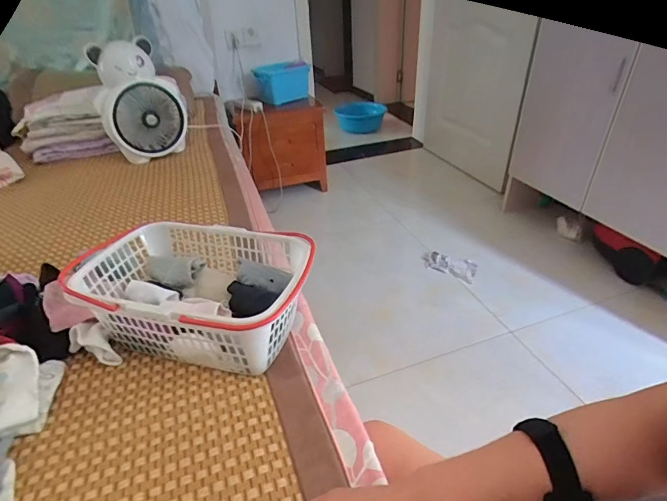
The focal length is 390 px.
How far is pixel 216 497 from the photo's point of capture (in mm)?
364

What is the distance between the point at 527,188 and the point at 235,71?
1.622 m

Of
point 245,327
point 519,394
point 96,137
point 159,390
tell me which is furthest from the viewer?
point 96,137

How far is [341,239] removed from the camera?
6.101 feet

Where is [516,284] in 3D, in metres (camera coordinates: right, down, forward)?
(0.666, 0.124, 1.417)

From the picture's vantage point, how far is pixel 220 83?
7.066ft

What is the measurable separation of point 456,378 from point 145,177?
3.434ft

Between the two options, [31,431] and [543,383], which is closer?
[31,431]

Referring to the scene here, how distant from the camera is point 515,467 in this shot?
0.307 metres

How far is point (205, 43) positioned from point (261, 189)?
2.388 ft

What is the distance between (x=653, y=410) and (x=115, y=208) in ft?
3.280

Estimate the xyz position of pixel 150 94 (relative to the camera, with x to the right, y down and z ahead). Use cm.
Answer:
(-54.8, -46.5, 116.2)

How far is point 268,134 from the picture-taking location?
78.47 inches

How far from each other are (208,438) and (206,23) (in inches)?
78.63

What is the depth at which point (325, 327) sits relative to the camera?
128.1 centimetres

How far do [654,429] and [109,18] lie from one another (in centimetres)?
214.1

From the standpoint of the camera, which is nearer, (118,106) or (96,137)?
(118,106)

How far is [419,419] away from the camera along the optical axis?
3.422 feet

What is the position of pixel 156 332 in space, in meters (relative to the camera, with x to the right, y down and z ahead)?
(-0.210, 0.097, 0.461)

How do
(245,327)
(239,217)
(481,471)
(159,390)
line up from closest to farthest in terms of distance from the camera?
(481,471), (245,327), (159,390), (239,217)

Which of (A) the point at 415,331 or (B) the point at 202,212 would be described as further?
(A) the point at 415,331

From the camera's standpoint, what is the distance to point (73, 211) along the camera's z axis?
0.903 m

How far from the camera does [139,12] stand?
167.1cm
